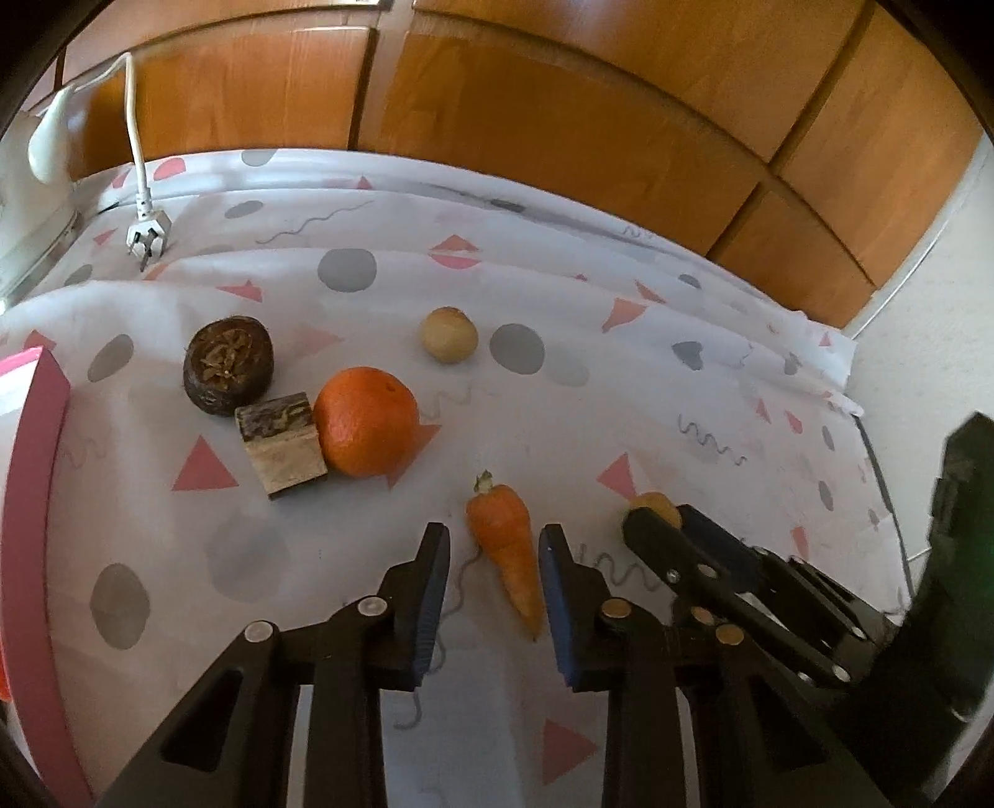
### Toward the small tan fruit @ (450,337), does the carrot @ (498,517) need to move up or down in the image?
a: down
b: up
b: up

### Is the small tan fruit @ (450,337) narrow enough to be grasped by fingers that can open only to 4 centimetres?
a: Yes
b: No
a: Yes

